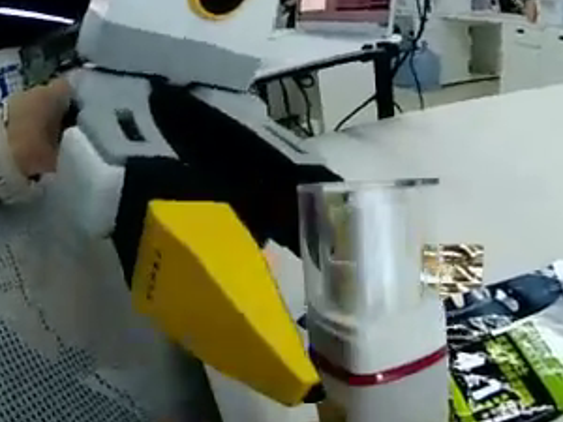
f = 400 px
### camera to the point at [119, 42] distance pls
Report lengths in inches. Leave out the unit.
4.9

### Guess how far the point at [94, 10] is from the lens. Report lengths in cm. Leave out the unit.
12.6

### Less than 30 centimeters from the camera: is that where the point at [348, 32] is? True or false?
false

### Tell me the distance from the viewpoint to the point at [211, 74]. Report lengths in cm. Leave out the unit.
15.7

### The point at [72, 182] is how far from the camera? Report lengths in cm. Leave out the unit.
10.2

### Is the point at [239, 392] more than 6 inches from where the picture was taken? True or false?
true

